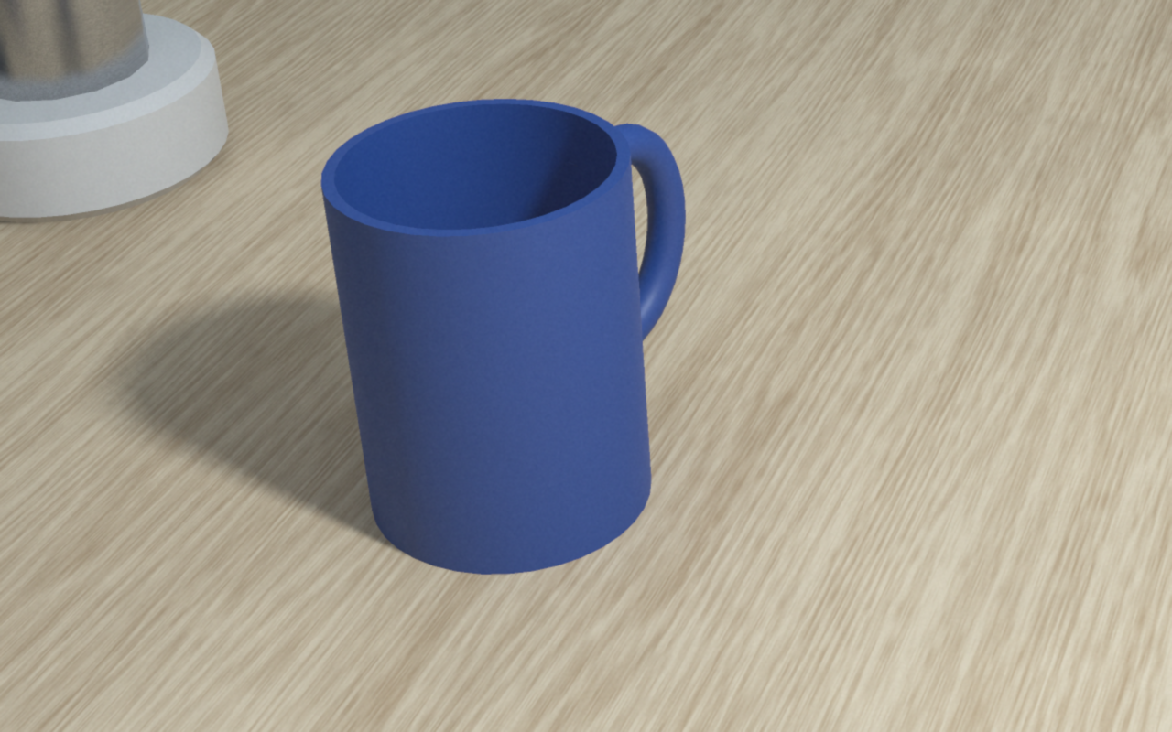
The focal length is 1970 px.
Is it the point at x=101, y=164 or the mug seen at x=502, y=325 that's closer to the camera?
=> The nearer one is the mug seen at x=502, y=325.
how much behind the point at x=369, y=398 is the point at x=562, y=94
Measure in inches.
=> It's 9.5 inches farther away.
Of the point at x=1114, y=329 and the point at x=472, y=490, which has the smaller depth?
=> The point at x=472, y=490 is closer.
I need to know: is the point at x=654, y=307 over 49 inches from the camera?
=> no
In this picture, how far from the camera is the point at x=263, y=80? Measure in inches.
=> Roughly 28.6 inches.
Measure the straight-line distance from the mug seen at x=502, y=325 to the point at x=654, y=307. Measure in inches.
=> They're about 3.5 inches apart.
